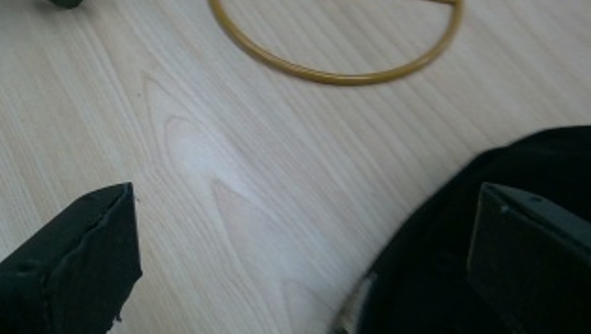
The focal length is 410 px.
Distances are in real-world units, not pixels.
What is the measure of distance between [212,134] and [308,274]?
0.08 m

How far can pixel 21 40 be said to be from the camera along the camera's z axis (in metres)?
0.21

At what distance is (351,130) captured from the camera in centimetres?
21.3

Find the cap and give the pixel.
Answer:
(550, 151)

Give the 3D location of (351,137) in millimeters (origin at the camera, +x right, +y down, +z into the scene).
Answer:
(28, -15, 212)

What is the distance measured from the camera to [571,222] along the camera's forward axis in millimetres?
75

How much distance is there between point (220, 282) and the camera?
0.17m

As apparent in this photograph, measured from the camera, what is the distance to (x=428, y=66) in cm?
23.7

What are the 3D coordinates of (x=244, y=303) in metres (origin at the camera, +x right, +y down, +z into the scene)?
(-0.022, 0.058, 0.171)

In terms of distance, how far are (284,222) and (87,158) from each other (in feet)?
0.32

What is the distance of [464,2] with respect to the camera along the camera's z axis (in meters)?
0.26

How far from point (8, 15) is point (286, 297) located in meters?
0.21

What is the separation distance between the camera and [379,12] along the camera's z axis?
9.83 inches

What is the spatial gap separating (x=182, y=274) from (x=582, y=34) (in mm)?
272

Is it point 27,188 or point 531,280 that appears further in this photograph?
point 27,188

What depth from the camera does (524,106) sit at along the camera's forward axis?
0.766 ft

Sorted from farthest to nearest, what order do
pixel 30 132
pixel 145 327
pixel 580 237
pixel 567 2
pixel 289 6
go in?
pixel 567 2 → pixel 289 6 → pixel 30 132 → pixel 145 327 → pixel 580 237

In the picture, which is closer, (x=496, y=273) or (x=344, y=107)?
(x=496, y=273)
